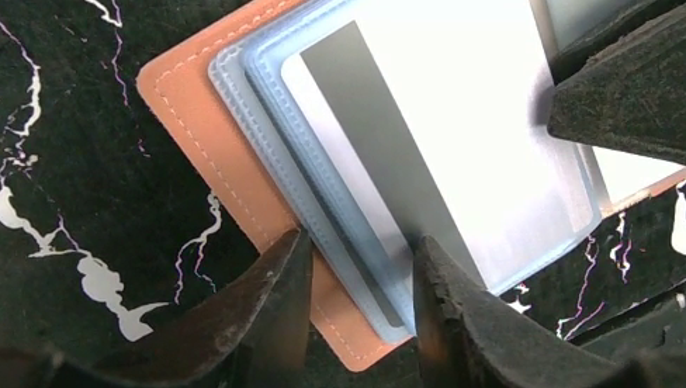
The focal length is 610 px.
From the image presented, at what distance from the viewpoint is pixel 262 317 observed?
0.304 feet

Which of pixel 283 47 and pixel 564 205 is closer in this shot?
pixel 283 47

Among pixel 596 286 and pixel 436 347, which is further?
pixel 596 286

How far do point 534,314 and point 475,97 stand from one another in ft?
0.28

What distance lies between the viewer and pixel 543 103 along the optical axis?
0.474ft

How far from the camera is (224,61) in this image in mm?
126

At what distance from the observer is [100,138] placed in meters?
0.13

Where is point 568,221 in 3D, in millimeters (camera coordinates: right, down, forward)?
(61, 7, 162)

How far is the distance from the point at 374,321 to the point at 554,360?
0.297 feet

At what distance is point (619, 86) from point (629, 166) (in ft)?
0.15

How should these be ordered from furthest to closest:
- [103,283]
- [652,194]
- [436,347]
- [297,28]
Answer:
1. [652,194]
2. [103,283]
3. [297,28]
4. [436,347]

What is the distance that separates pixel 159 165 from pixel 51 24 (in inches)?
1.41

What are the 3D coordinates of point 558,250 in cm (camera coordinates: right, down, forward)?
(6.0, 1.6, 16.6)

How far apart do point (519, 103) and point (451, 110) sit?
1.8 centimetres

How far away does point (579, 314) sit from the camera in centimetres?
19.7

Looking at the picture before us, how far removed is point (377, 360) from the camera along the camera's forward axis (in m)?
0.18

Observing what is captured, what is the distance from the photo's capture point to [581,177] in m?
0.16

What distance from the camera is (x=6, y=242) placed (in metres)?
0.14

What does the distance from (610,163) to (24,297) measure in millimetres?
150

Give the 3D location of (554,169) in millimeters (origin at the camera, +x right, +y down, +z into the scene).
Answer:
(55, -6, 154)

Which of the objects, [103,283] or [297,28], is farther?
[103,283]

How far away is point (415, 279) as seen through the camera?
13.5cm

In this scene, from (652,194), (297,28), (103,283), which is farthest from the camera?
(652,194)
